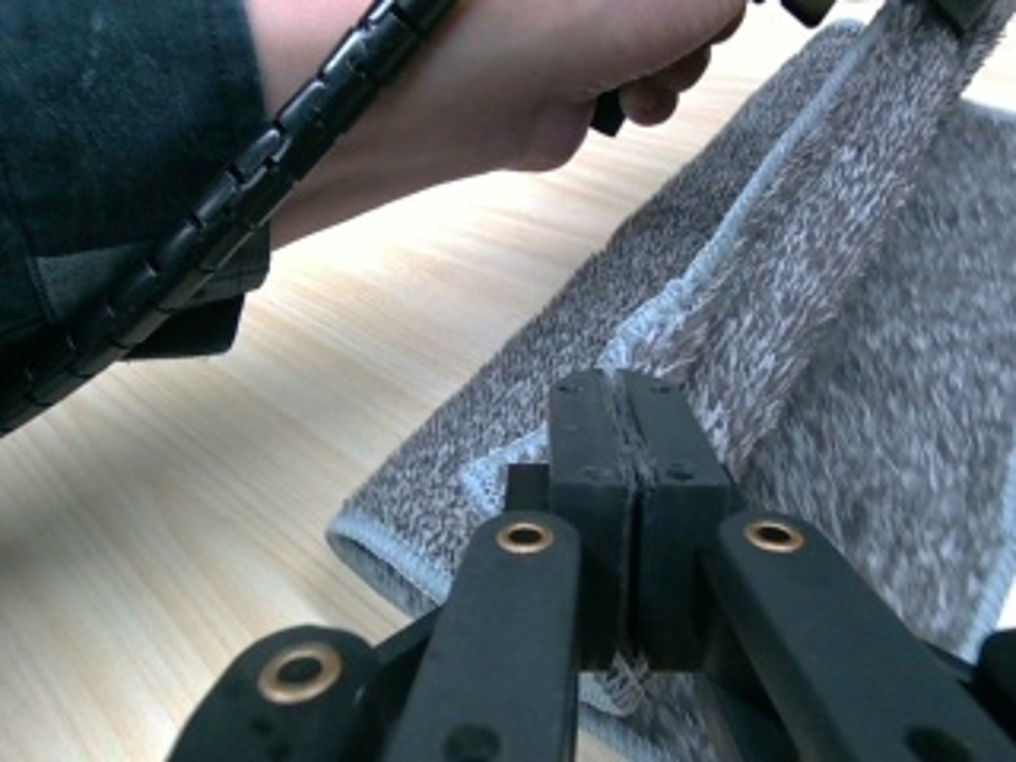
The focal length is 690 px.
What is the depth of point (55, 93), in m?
0.120
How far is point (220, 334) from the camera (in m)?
0.165
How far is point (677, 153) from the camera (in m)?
0.292
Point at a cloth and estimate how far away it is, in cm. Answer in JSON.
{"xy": [836, 280], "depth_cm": 16.5}
